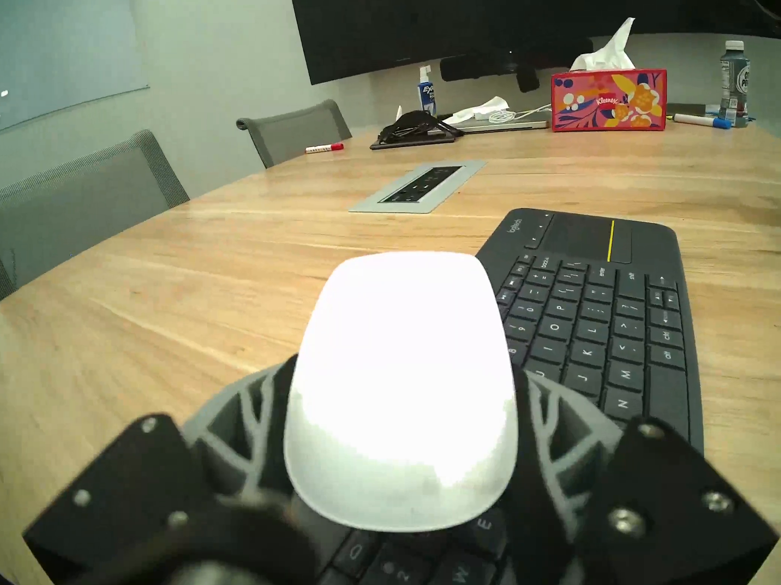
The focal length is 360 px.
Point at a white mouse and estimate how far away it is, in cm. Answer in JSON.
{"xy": [402, 413], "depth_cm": 9.2}
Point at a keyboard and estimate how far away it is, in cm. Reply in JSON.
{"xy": [589, 289], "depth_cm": 21.1}
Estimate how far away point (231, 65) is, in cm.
173.3
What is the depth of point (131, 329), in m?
0.291
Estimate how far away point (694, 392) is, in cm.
13.9
